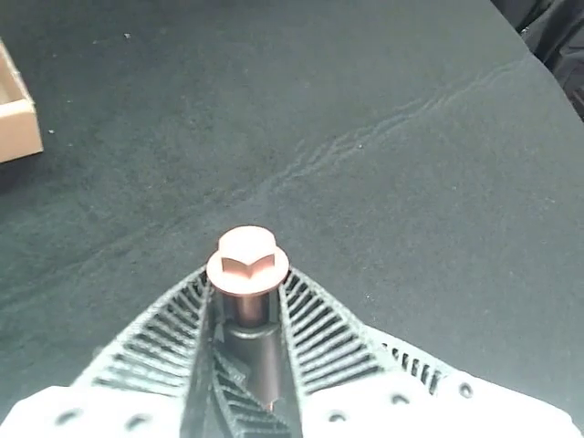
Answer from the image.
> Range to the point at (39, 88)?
Around 24.2cm.
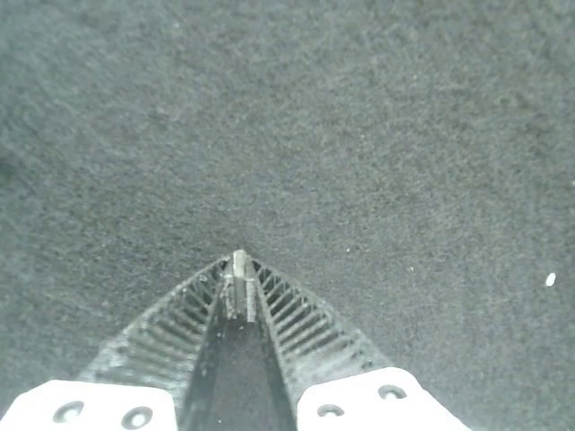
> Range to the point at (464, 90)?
Around 11.0cm.
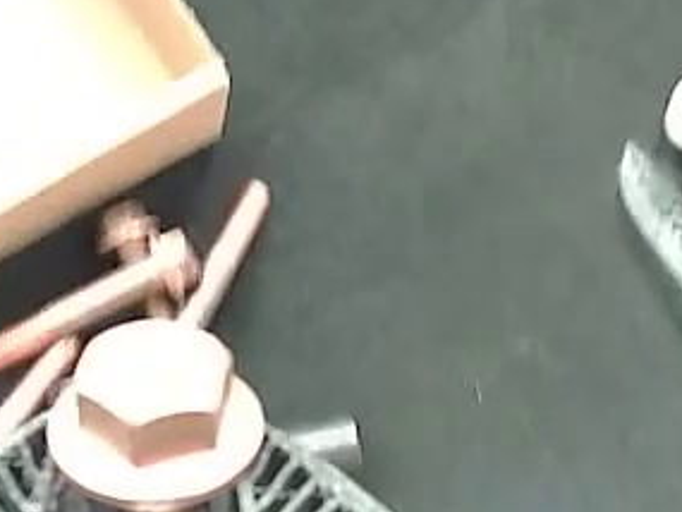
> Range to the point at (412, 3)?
Around 36.1cm.
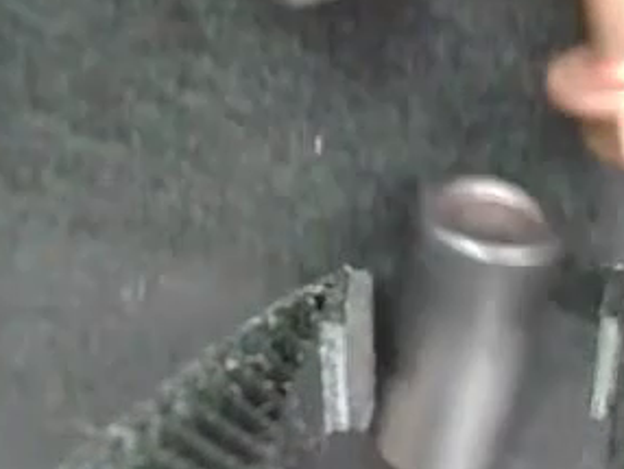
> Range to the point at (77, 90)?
Around 11.4cm.
